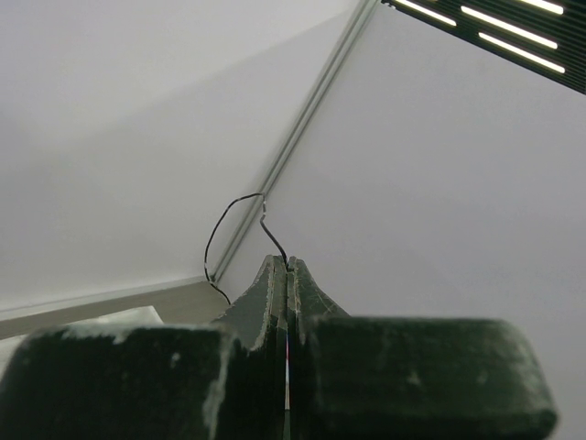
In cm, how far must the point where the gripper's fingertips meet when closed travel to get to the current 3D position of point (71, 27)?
59.7

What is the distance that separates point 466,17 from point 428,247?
3158mm

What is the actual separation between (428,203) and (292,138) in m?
0.41

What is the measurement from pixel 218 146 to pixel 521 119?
64.9 centimetres

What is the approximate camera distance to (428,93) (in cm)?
78.6

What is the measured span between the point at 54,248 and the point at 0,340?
201 mm

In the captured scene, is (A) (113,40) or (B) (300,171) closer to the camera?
(A) (113,40)

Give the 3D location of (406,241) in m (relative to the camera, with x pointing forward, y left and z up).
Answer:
(0.826, -0.260, -0.045)

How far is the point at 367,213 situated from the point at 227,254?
0.51 metres

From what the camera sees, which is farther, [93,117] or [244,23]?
[244,23]

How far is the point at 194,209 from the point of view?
0.96 metres

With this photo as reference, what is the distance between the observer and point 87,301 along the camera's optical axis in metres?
0.89

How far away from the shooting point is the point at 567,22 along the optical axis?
256.5 centimetres

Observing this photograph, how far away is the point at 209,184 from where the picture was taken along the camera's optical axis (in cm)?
94.0

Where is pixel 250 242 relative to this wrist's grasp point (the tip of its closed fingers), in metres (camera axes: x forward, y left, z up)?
(0.988, 0.134, -0.046)

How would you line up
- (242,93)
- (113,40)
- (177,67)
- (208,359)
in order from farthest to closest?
(242,93)
(177,67)
(113,40)
(208,359)

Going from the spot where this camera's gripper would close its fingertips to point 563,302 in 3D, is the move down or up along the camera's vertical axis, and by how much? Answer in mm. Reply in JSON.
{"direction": "down", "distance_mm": 127}

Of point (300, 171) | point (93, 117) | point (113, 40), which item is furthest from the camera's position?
point (300, 171)

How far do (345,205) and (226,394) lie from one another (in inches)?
35.50

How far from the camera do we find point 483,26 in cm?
300.8

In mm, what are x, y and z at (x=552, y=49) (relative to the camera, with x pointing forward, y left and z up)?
(2734, -1989, 1322)

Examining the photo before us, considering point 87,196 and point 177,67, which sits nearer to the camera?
point 177,67

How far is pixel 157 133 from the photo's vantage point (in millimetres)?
746

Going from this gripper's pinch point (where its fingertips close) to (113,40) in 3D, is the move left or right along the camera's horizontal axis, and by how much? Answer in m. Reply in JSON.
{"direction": "left", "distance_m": 0.293}

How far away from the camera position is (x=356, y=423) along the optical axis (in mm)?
29

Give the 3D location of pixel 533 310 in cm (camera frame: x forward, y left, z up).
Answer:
(67.5, -45.5, -16.7)

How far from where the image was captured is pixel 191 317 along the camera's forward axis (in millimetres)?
1014
